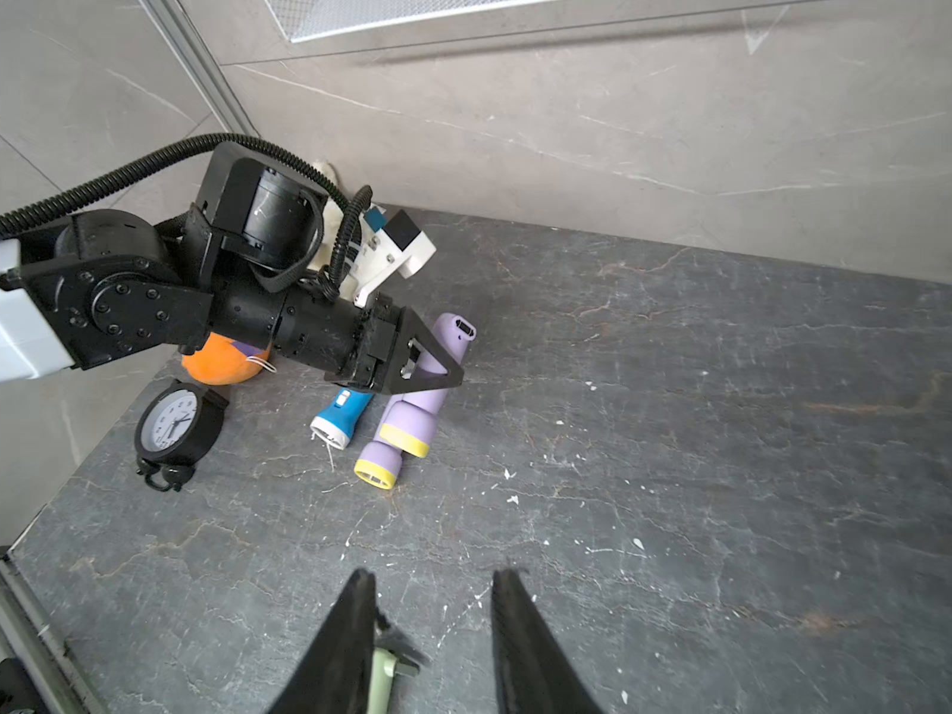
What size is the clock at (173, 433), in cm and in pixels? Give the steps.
Actual size: about 13.8 cm
Edges: (144, 479), (204, 387)
Size in the image = sqrt((204 - 144)^2 + (479 - 387)^2) = 110 px
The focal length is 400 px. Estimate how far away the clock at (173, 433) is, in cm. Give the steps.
Depth = focal length * actual size / size in the image = 400 * 13.8 / 110 = 50.2 cm
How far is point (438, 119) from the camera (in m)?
0.533
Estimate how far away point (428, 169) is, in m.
0.608
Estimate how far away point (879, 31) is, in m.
0.289
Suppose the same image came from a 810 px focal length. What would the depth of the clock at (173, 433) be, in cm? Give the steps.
Depth = focal length * actual size / size in the image = 810 * 13.8 / 110 = 101.6 cm
